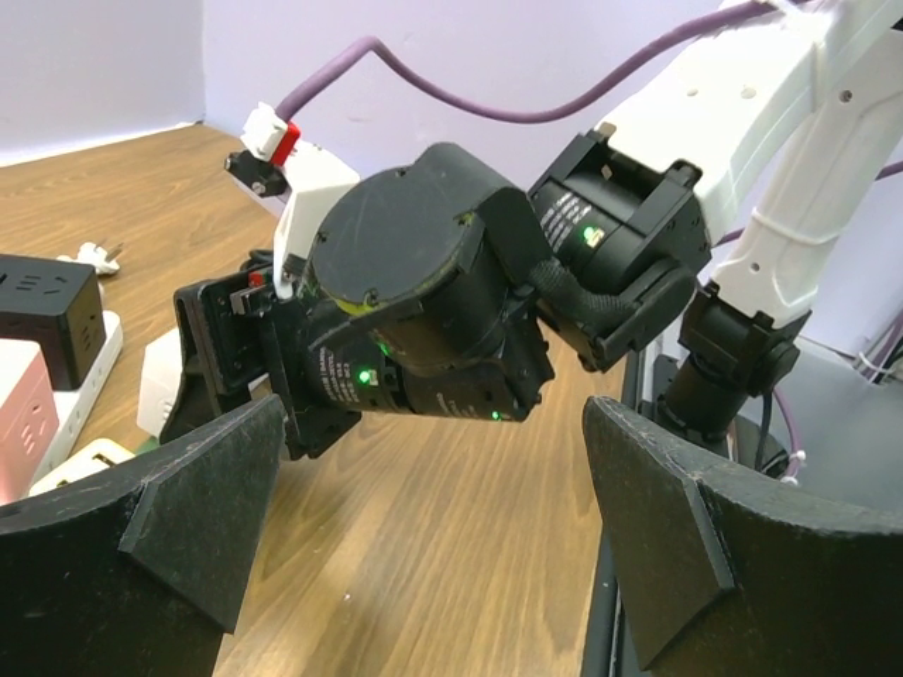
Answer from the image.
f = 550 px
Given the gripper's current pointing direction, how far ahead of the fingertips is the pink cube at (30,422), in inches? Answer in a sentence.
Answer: Depth-wise, along the approach, the pink cube at (30,422) lies in front of the fingers by 2.6 inches.
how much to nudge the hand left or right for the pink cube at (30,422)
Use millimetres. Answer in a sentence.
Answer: In the left-right direction, the pink cube at (30,422) is displaced from the claw by 212 millimetres left.
